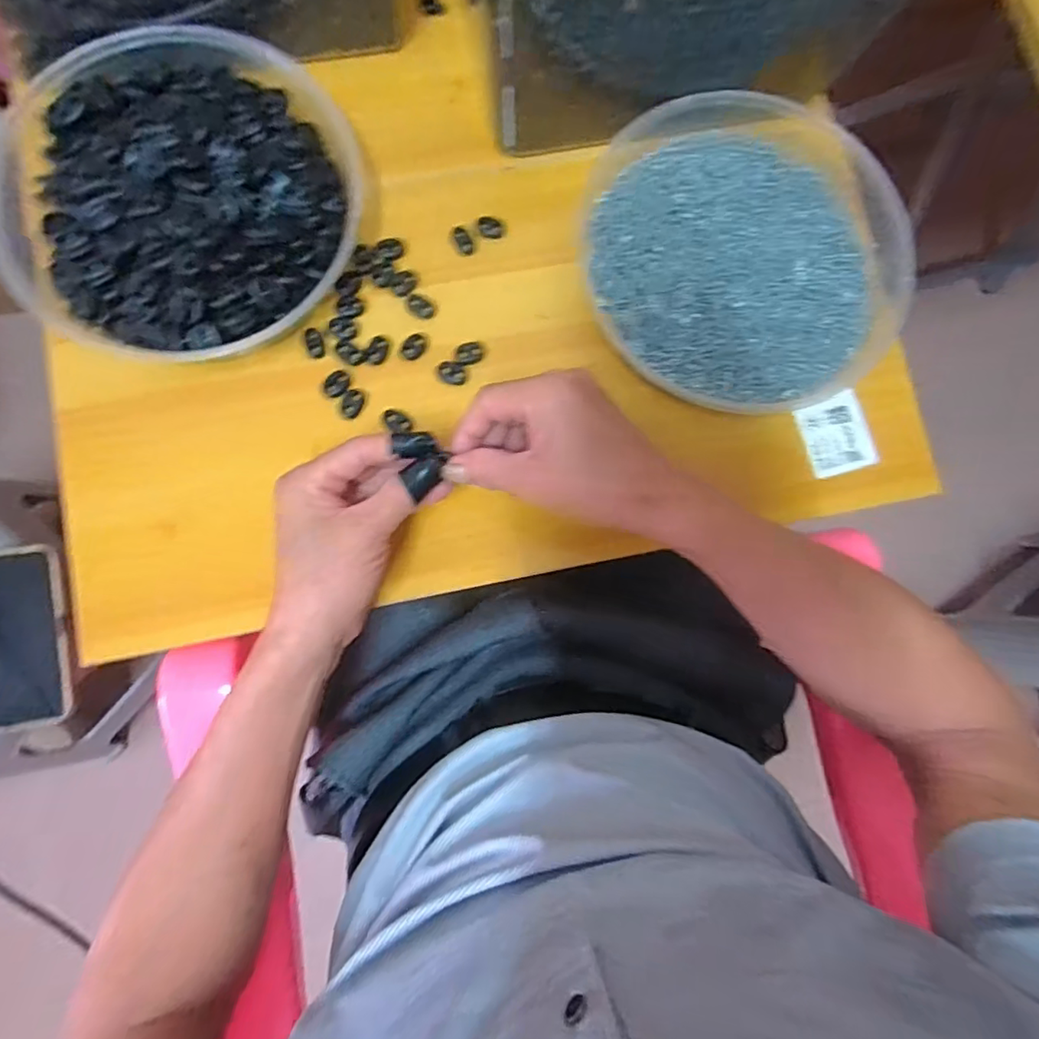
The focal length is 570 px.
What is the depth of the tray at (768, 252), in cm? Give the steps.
Edges: (581, 252), (915, 252)
True span ≈ 23.7 cm
Apparent span = 915 − 581 = 334 px
Distance = focal length × true span / apparent span = 570 × 23.7 / 334 = 40.4 cm
